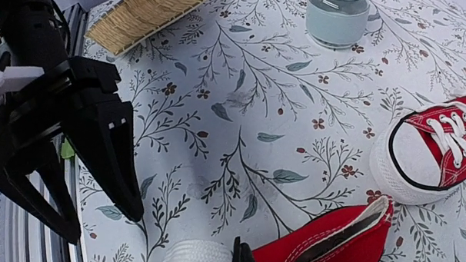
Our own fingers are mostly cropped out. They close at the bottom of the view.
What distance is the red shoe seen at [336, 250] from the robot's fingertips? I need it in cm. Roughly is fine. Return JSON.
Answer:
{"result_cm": 9}
